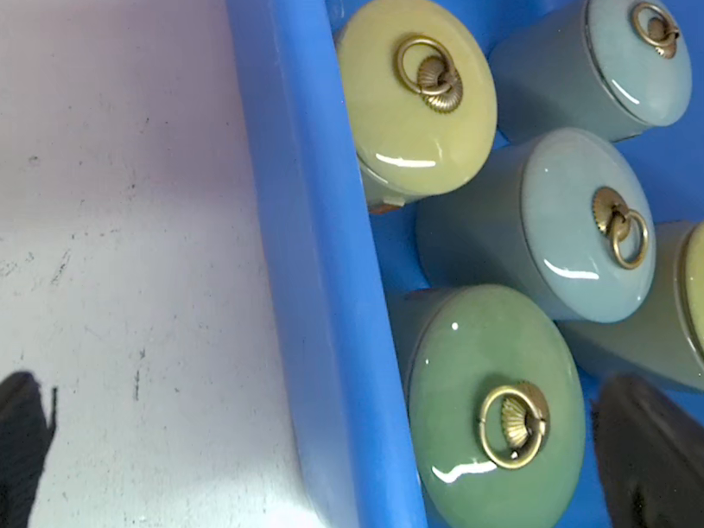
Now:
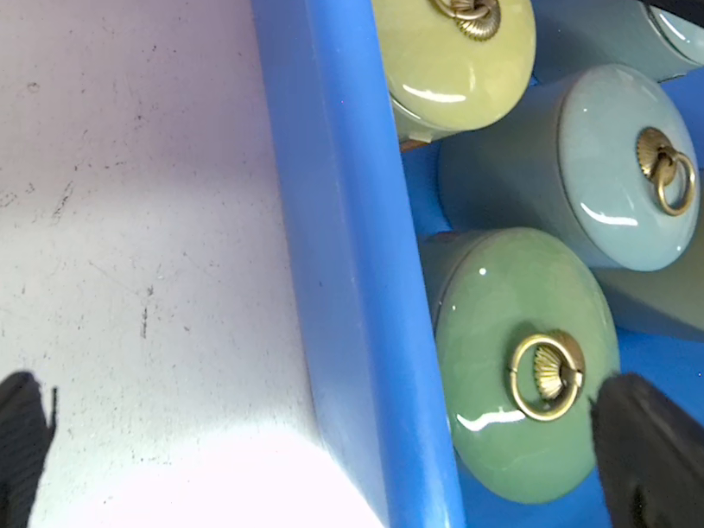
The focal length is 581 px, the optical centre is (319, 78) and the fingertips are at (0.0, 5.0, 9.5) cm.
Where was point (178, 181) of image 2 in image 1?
[169, 246]
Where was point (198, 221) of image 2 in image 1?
[188, 284]
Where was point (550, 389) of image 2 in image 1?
[517, 438]
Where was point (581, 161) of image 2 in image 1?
[543, 219]
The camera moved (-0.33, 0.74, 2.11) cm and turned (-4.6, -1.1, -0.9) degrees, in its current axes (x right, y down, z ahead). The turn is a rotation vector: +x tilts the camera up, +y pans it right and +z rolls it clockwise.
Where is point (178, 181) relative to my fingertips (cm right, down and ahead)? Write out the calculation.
In image 1: (169, 246)
Lens distortion: small, but non-square pixels can throw off triangulation
Depth by eye ≈ 24.5 cm
Right of the camera ≈ -6.0 cm
Down from the camera ≈ 4.1 cm
From the fingertips = (right, down, depth) - fingertips = (-6.0, 4.1, 24.5) - (0.0, 5.0, 9.5) = (-6.0, -0.9, 15.0) cm
Would closing now pinch that exact spot? no
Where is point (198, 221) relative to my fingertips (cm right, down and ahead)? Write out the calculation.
In image 1: (188, 284)
Lens distortion: small
With the camera's turn undone = (188, 284) rotated by (4.6, 1.1, 0.9) degrees = (200, 230)
Disparity in y = 230 - 221 = 9 px, too small to triangulate
Depth by eye ≈ 24.5 cm
Right of the camera ≈ -5.1 cm
Down from the camera ≈ 5.7 cm
From the fingertips = (right, down, depth) - fingertips = (-5.1, 5.7, 24.5) - (0.0, 5.0, 9.5) = (-5.1, 0.7, 15.0) cm
Would closing now pinch that exact spot? no
